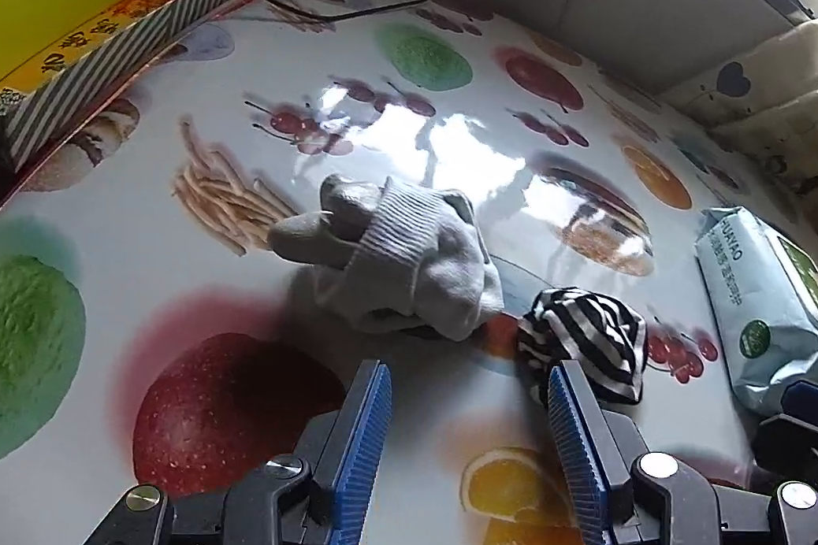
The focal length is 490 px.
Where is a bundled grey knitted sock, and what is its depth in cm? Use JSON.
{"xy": [399, 253], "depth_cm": 17.3}
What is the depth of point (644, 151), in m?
0.427
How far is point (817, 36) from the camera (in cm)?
46.7
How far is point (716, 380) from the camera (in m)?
0.264
